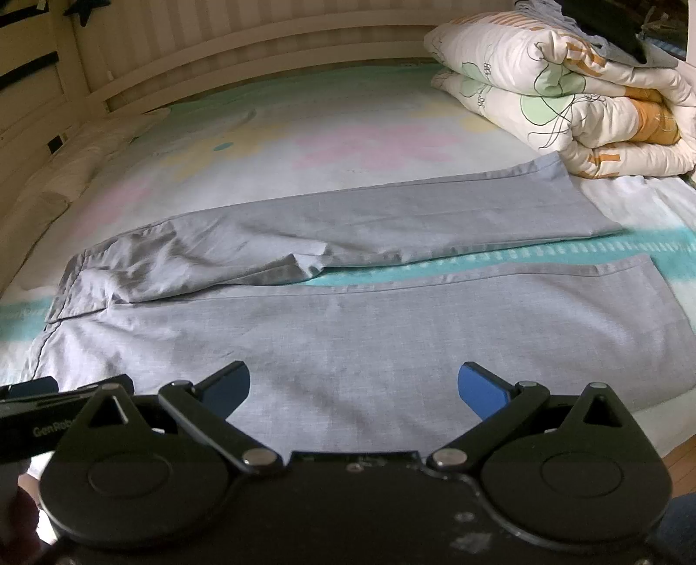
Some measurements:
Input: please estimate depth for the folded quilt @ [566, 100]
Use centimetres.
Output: 41 cm.
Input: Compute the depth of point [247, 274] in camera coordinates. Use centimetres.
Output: 36 cm.
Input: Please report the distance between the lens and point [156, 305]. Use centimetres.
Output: 34 cm.
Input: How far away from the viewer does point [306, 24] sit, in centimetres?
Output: 100 cm.
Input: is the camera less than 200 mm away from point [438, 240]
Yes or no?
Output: No.
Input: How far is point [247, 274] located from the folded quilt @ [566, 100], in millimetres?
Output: 599 mm.
